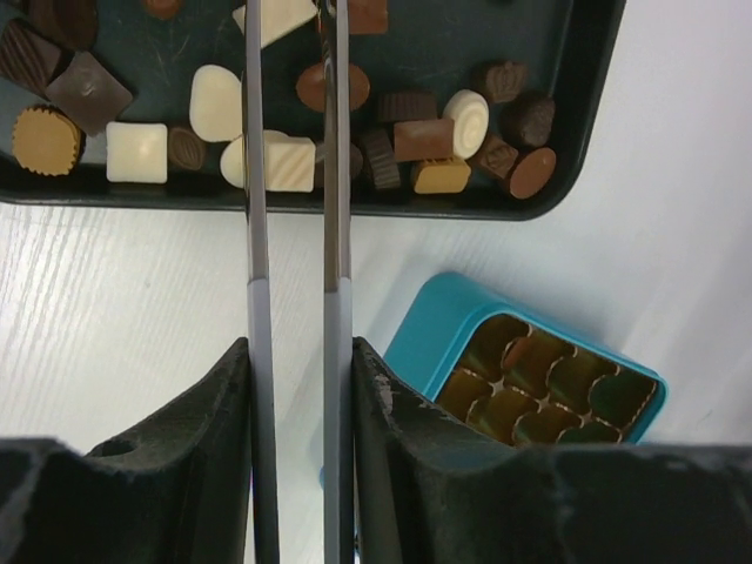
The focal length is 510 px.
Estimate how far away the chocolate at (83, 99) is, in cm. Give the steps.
Physical span ≈ 2.6 cm
Edge pixels: (68, 116), (108, 73)
Apparent span = sqrt((108 - 68)^2 + (116 - 73)^2) = 59 px
Depth = focal length * physical span / apparent span = 510 * 2.6 / 59 = 22.5 cm
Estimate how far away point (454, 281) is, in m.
0.317
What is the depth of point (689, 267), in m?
0.390
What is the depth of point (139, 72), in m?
0.242
